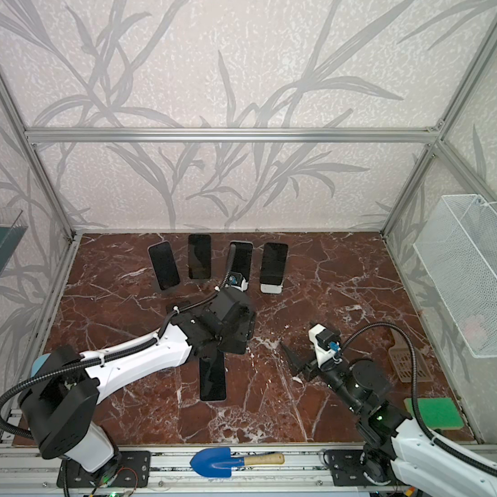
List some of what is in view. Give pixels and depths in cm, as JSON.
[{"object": "dark phone", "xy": [271, 275], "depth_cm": 104.7}, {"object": "pink-edged phone", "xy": [161, 254], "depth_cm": 99.1}, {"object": "brown slotted tray", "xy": [421, 373], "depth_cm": 89.9}, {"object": "white stand", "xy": [265, 288], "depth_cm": 107.5}, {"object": "blue trowel wooden handle", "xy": [219, 463], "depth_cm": 78.4}, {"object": "green sponge", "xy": [442, 410], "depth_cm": 82.6}]
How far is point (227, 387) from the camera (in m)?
0.879
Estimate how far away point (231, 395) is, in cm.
86.7
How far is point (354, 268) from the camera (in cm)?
115.6
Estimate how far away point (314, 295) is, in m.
1.075
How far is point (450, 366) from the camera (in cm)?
96.6
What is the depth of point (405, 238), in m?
1.194
